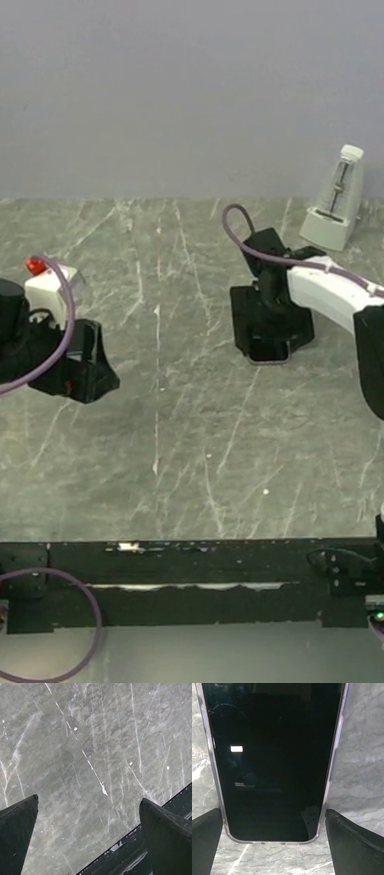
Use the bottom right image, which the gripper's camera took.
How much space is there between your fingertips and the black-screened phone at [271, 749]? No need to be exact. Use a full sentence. The gap between the jaw tips and the black-screened phone at [271, 749] is about 5 cm.
